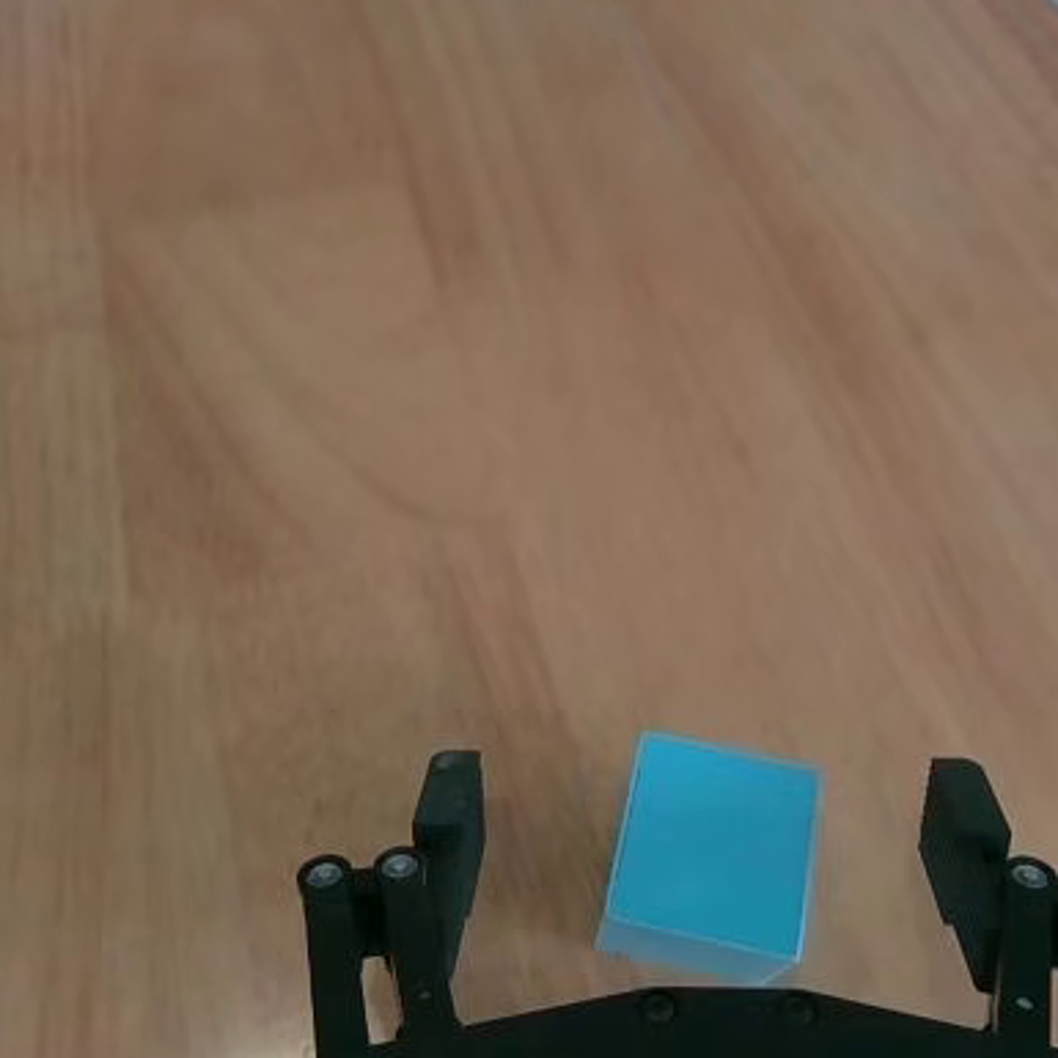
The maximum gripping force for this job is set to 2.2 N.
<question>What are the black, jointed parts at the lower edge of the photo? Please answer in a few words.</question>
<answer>The gripper's fingers and linkages</answer>
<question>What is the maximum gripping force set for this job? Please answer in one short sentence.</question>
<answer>The maximum gripping force is 2.2 N.</answer>
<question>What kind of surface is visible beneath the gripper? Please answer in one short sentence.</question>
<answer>The surface is brown with a wood-grain pattern.</answer>
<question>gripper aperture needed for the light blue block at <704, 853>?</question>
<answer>around 31 mm</answer>
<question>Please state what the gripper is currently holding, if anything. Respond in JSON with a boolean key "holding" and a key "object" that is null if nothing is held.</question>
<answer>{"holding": false, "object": null}</answer>
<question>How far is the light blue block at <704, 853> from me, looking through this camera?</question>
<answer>around 169 mm</answer>
